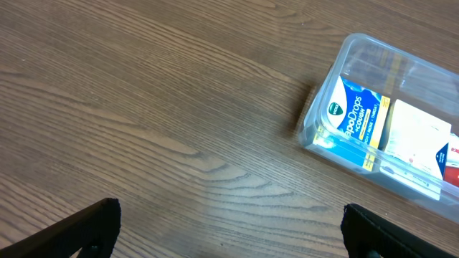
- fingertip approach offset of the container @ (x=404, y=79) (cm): 21.8
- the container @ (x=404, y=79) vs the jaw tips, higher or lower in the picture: higher
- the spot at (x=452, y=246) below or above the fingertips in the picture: below
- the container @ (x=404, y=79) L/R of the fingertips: right
